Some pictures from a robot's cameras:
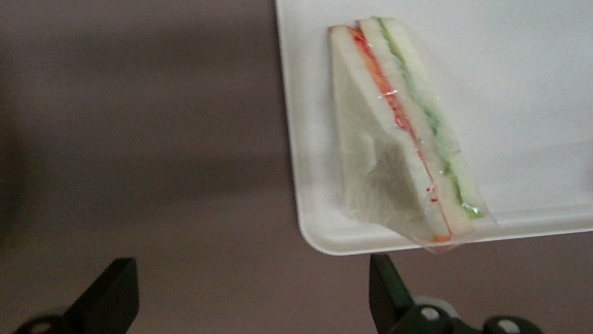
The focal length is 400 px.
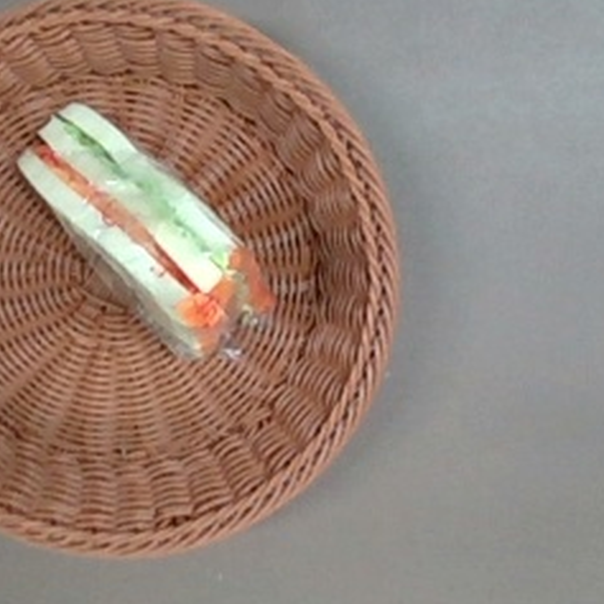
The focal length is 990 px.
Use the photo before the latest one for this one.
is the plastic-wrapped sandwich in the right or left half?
right
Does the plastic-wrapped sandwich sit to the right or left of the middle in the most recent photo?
left
